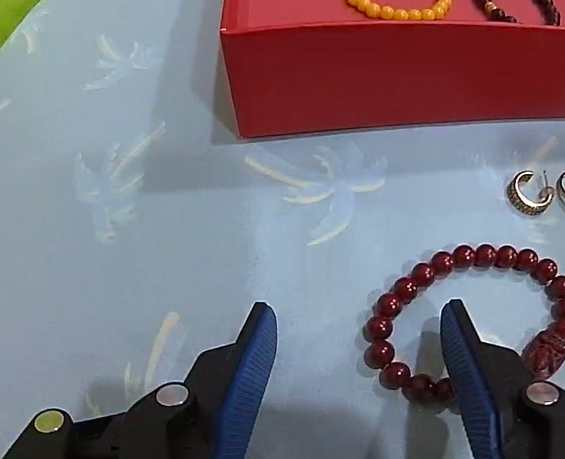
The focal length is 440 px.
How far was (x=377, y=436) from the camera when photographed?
0.111 m

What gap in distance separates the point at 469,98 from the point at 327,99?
0.054 meters

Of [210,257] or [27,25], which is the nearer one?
[210,257]

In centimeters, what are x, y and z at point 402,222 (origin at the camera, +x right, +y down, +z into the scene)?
(4.1, -0.2, 14.5)

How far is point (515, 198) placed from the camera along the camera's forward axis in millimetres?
144

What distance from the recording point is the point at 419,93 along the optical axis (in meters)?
0.145

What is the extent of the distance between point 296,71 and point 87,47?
0.466ft

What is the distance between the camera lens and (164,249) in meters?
0.145

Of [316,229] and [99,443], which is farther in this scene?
[316,229]

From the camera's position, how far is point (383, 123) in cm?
16.0

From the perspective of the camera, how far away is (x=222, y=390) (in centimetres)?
8.6

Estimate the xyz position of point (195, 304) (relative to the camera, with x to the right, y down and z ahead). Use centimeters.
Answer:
(-2.8, 2.4, 13.5)

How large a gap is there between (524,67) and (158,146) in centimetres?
14.4

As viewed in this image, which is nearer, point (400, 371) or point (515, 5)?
point (400, 371)

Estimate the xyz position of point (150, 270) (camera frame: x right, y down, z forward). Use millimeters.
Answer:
(-44, 14, 141)

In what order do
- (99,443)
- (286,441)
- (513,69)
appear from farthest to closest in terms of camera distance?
(513,69)
(286,441)
(99,443)

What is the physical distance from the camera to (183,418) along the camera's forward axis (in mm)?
78

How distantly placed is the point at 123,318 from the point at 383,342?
82 mm

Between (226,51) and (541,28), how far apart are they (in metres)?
0.106

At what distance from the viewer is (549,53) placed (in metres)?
0.126

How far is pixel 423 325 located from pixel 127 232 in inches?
4.09

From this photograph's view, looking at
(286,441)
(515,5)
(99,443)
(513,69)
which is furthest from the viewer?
(515,5)

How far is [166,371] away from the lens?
12.5 centimetres
